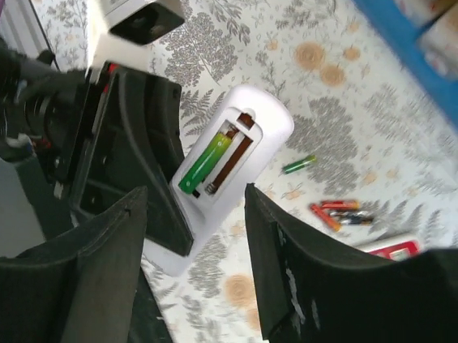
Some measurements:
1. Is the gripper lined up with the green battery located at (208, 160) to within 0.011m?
No.
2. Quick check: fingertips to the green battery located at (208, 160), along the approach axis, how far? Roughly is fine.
0.04m or so.
